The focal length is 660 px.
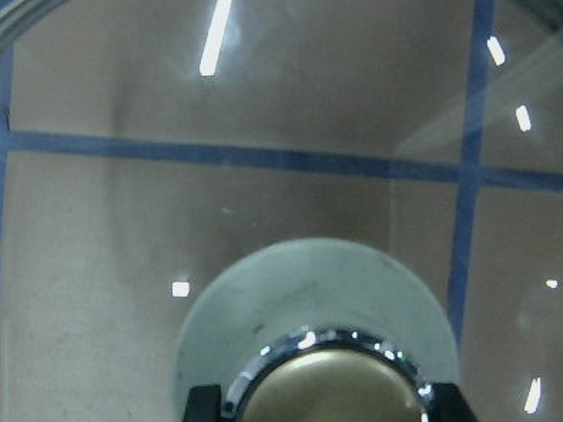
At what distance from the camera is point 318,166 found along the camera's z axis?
33.5cm

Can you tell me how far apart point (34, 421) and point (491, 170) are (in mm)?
268

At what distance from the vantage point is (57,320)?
0.338 meters

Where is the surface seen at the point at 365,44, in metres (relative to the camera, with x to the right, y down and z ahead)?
(0.042, -0.083, 0.328)

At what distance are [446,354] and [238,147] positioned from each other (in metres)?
0.188

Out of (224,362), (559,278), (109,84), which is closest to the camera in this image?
(224,362)

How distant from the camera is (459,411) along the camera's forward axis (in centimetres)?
14.3

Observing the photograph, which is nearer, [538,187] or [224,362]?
[224,362]

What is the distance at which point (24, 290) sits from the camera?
1.100ft

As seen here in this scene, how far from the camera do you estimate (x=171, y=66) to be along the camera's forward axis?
325 millimetres

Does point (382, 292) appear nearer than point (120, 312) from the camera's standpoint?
Yes

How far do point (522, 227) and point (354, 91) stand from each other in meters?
0.112

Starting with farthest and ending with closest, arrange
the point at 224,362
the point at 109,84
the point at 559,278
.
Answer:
1. the point at 559,278
2. the point at 109,84
3. the point at 224,362

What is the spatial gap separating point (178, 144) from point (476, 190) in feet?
0.505

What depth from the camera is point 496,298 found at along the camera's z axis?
34.7 centimetres

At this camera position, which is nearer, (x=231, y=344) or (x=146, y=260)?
(x=231, y=344)

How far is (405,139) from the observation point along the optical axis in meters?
0.335

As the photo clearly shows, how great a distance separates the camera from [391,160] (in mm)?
336

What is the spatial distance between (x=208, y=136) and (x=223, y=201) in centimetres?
3.4

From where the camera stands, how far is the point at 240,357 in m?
0.155

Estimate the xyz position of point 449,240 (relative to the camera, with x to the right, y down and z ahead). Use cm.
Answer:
(8.7, 1.5, 34.2)

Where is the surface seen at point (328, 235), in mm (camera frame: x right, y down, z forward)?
(24, 13, 339)
